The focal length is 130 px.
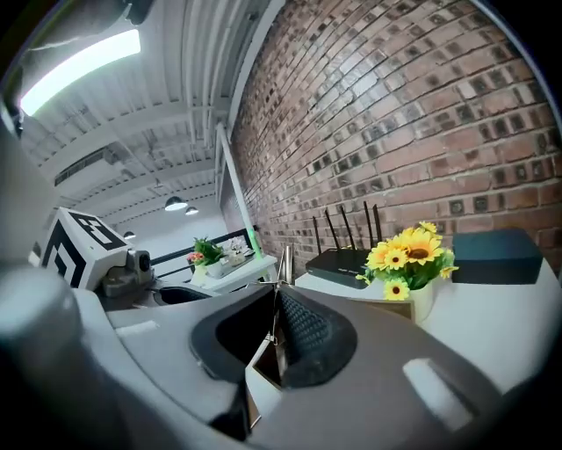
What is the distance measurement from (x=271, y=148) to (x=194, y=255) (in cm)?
99.4

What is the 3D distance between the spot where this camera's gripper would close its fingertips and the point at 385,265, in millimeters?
212

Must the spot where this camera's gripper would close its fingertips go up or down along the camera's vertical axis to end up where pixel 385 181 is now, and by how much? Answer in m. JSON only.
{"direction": "up", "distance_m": 0.192}

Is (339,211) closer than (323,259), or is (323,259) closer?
(323,259)

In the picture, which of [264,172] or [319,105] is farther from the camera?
[264,172]

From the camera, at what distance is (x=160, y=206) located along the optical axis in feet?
11.580

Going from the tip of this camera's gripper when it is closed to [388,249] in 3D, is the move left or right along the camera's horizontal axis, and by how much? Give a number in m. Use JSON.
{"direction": "right", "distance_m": 0.226}

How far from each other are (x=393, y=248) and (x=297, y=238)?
2.626 ft

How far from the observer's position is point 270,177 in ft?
3.496

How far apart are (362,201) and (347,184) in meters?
0.098

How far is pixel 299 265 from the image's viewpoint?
109.6 cm

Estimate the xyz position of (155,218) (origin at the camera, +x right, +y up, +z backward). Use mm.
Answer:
(-4181, 96, -3544)

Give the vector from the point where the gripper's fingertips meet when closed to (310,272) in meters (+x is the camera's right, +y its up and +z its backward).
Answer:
(0.130, -0.152, -0.393)

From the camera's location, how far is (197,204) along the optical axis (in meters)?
4.171

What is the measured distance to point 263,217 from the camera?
147.3 cm

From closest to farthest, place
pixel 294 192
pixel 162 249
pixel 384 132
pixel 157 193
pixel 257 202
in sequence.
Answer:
pixel 384 132, pixel 294 192, pixel 257 202, pixel 157 193, pixel 162 249

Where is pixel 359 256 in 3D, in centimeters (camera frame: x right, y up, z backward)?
(28.5, -12.4, -42.2)

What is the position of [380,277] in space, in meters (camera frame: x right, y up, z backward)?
(0.188, -0.104, -0.201)

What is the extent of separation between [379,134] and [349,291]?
515mm

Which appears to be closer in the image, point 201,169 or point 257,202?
point 257,202

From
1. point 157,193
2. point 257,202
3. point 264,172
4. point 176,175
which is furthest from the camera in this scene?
point 157,193

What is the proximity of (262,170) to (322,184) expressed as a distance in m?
0.703

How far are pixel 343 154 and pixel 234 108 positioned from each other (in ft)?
5.238

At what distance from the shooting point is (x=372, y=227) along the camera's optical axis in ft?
1.544

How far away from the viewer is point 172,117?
1180 mm

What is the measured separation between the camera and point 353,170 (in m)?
0.476

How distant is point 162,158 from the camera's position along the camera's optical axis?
204.8 centimetres
